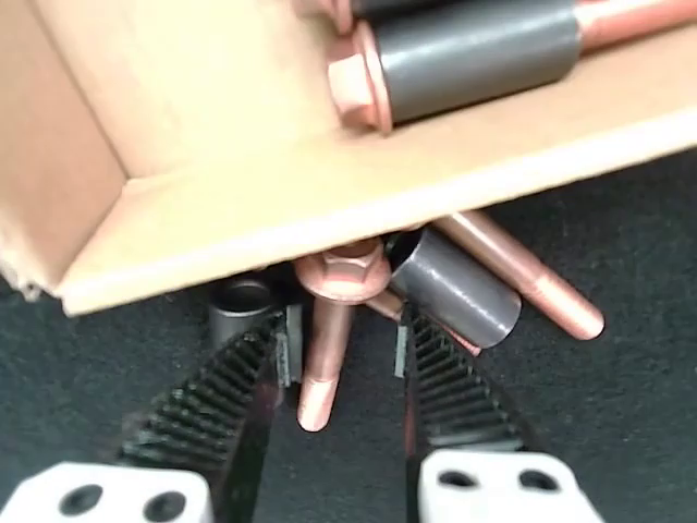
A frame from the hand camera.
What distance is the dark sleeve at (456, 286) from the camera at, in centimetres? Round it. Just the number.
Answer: 12
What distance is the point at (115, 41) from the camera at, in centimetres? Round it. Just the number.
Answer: 10
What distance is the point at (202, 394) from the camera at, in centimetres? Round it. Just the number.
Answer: 9
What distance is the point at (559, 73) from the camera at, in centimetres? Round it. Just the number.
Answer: 10
